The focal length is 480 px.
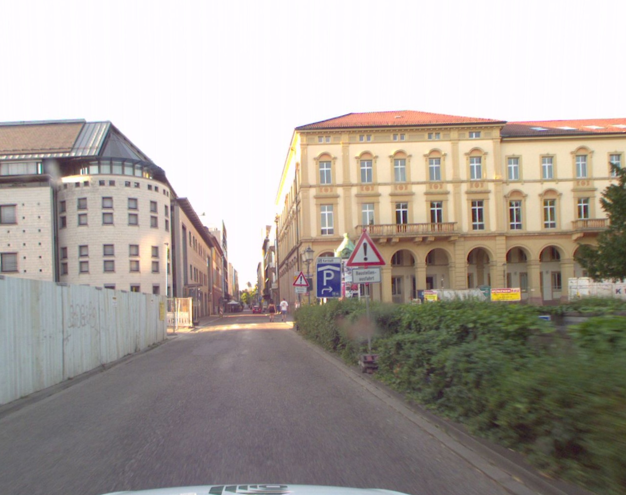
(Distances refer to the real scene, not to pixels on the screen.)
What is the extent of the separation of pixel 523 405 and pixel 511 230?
47662mm

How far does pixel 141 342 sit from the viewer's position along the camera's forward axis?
15.7m

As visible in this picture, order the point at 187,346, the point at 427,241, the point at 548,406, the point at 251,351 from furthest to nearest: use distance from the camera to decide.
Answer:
the point at 427,241 → the point at 187,346 → the point at 251,351 → the point at 548,406

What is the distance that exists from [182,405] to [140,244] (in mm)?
31682

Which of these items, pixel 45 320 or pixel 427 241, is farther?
pixel 427 241

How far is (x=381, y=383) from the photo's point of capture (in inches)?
337

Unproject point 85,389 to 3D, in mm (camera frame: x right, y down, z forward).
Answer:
(-4524, 2745, 8722)

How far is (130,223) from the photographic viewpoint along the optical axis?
36.3 meters

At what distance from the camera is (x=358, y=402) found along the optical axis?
24.7ft

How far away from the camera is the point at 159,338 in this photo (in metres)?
19.5

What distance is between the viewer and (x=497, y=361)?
5.61 meters

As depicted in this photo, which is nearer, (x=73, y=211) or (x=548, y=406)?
(x=548, y=406)

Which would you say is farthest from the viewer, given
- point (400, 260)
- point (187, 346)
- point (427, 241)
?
point (400, 260)

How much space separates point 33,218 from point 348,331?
104ft

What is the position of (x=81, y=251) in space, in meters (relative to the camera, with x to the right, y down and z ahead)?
(-17.92, 0.19, 35.01)

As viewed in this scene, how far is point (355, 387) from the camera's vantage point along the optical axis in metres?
8.96

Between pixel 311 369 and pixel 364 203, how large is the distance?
36744 millimetres

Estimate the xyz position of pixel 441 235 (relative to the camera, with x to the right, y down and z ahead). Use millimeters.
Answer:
(11209, -932, 46184)

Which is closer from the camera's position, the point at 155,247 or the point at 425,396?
the point at 425,396

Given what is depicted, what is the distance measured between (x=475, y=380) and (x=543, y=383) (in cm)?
131

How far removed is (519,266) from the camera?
172 ft

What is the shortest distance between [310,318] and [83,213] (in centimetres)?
2554

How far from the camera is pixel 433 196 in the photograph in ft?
157
